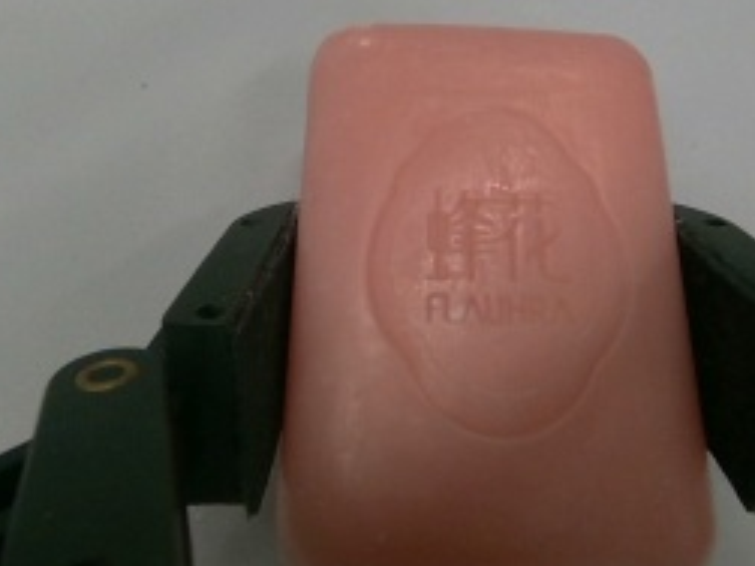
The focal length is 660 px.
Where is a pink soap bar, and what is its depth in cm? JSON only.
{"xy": [491, 435], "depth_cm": 7.4}
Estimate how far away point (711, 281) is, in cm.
8.0
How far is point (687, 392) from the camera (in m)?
0.08
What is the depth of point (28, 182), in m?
0.12
